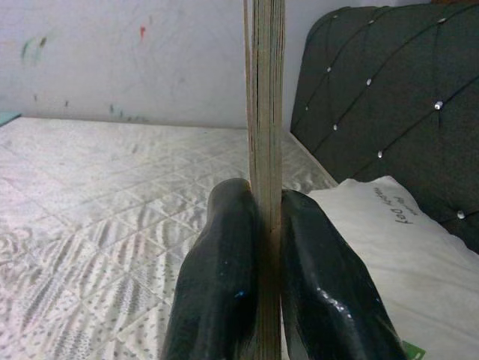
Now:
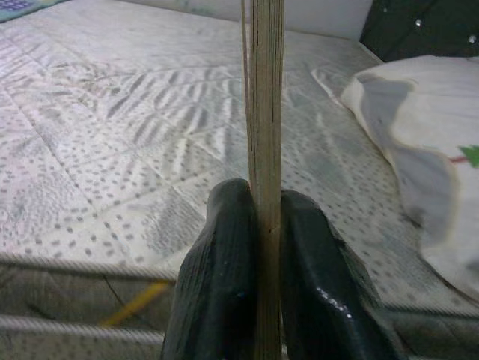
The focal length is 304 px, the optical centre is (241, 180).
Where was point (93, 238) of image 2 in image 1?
out of view
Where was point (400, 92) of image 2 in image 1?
hidden
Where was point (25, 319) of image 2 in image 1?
out of view
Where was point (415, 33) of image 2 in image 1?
[334, 135]
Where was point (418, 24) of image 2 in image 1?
[335, 128]
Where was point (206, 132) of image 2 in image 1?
[137, 321]
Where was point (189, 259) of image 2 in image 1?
on the gripper
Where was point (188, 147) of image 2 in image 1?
[116, 354]
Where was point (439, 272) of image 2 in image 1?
out of view
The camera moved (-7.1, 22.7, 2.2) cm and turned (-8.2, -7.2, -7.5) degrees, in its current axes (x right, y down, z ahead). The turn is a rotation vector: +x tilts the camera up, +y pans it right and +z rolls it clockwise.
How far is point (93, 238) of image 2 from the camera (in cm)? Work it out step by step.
Match in image 1: out of view, so can't triangulate
Depth ≈ 33.1 cm
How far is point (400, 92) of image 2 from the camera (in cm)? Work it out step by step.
Match in image 1: hidden, so can't triangulate
Depth ≈ 54.3 cm
